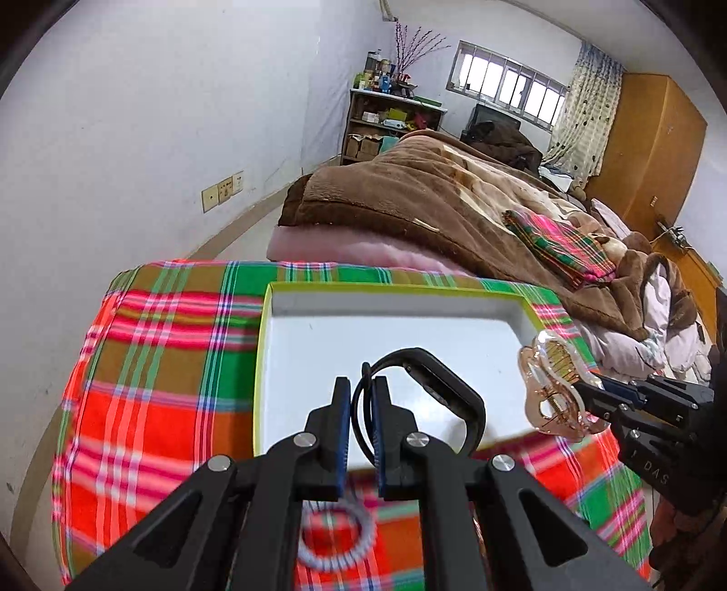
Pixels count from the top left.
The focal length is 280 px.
The brown blanket at (431, 200) has a depth from the camera of 45.4 centimeters.
The estimated depth of the surface at (231, 430) from the camera is 16.9 centimeters.
The z-distance from the camera to the surface at (173, 218) is 74.7 centimeters.
The camera is separated from the surface at (572, 473) by 17.2 centimeters.
The depth of the surface at (508, 224) is 63.9 centimeters.
From the viewpoint of this photo, the surface at (596, 308) is 43.1 centimeters away.
